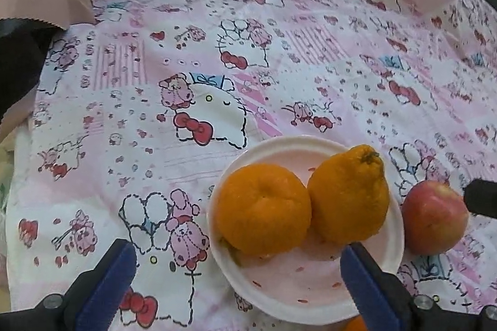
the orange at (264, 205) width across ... 80mm
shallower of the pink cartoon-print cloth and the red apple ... the red apple
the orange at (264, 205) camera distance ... 214mm
